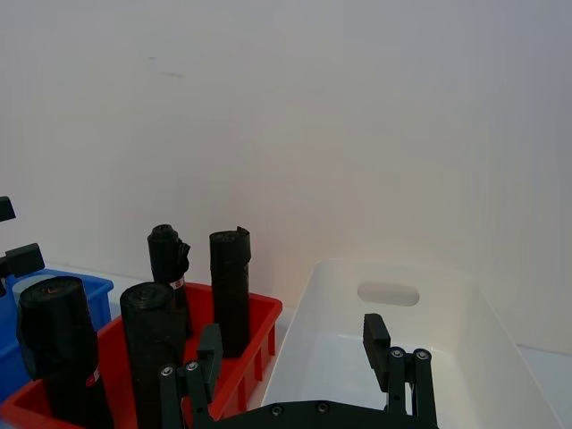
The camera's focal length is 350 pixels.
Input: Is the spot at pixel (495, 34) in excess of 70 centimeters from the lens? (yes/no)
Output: no
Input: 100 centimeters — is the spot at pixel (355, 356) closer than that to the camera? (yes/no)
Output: yes
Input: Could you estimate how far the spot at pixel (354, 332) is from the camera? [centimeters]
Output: around 48.8 centimeters
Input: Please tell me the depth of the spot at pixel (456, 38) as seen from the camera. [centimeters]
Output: around 40.3 centimeters
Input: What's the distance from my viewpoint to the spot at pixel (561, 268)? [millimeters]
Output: around 441 millimeters
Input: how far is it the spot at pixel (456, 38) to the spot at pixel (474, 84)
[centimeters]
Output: around 5.6 centimeters
